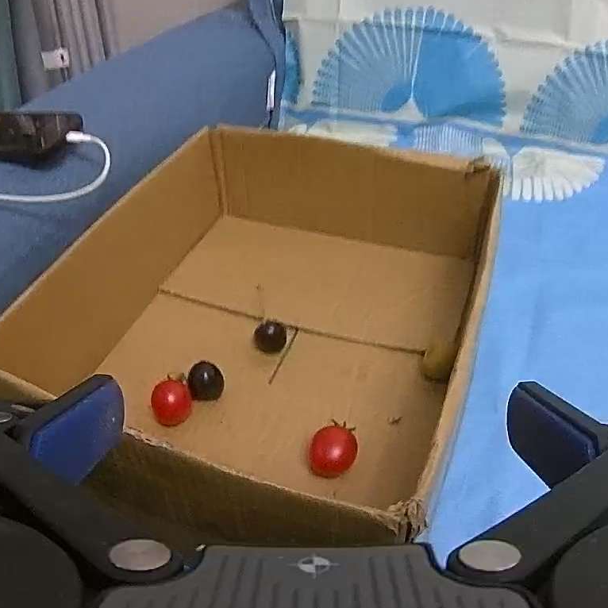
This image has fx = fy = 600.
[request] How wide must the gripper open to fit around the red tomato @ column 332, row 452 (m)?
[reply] 0.030 metres
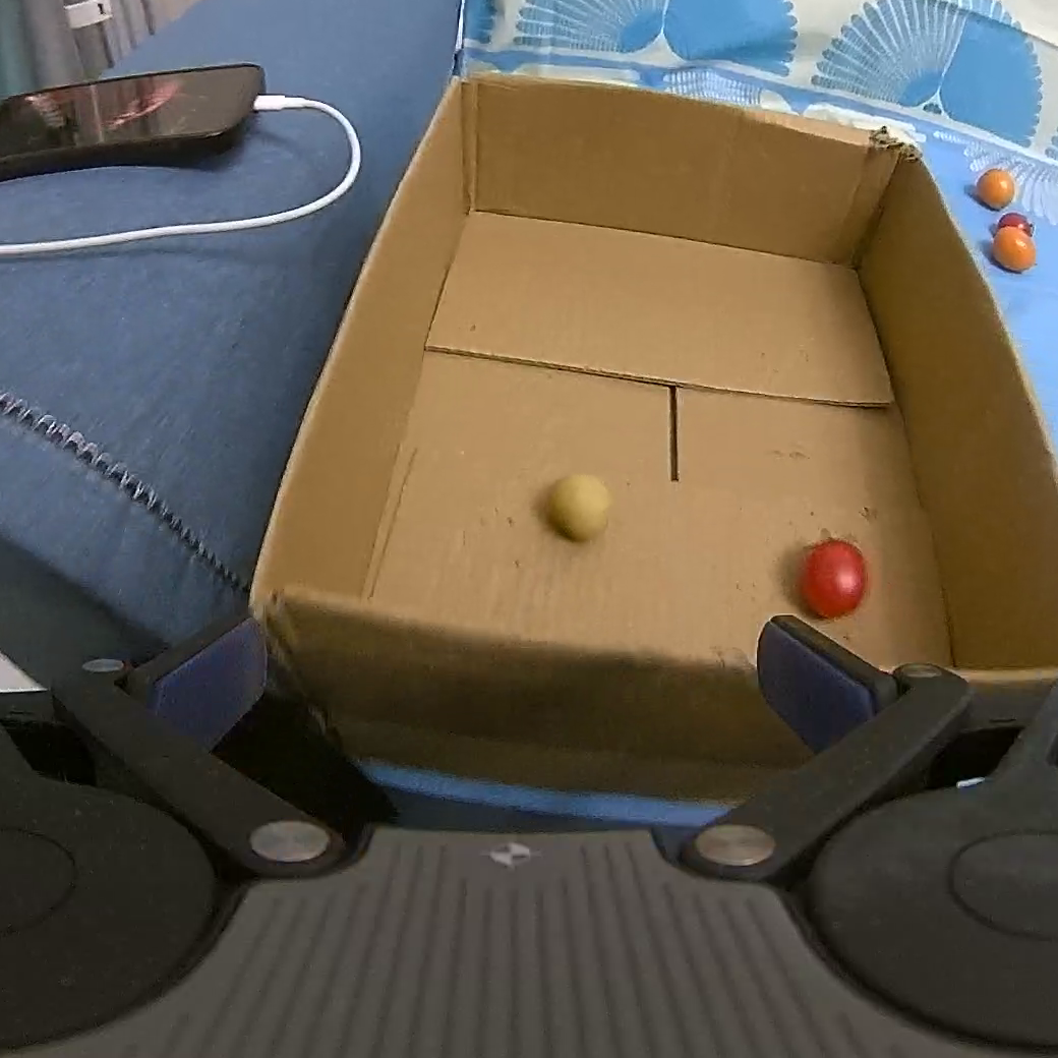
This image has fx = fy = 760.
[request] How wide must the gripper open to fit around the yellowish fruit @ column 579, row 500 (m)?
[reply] 0.027 metres
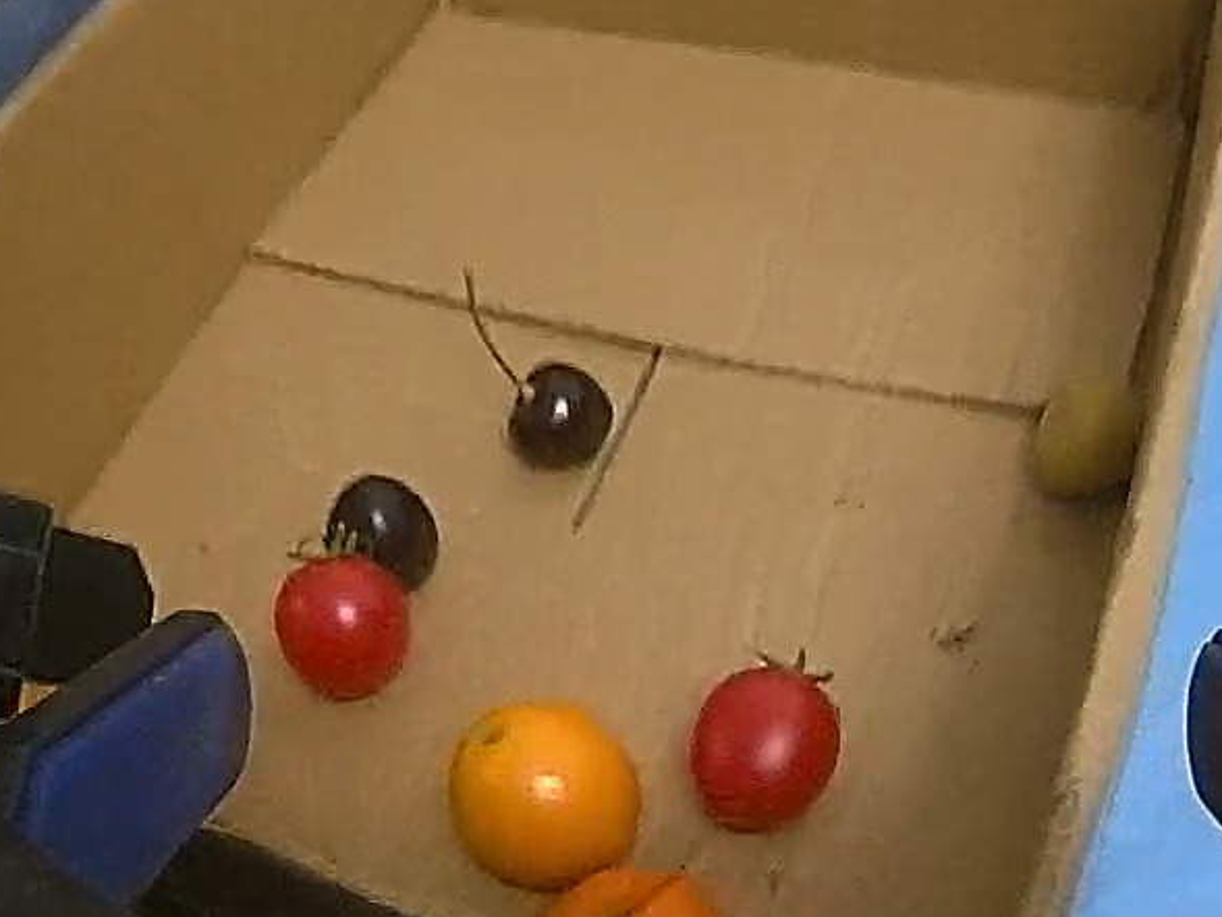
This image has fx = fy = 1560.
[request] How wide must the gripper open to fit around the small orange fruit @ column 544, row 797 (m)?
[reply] 0.038 metres
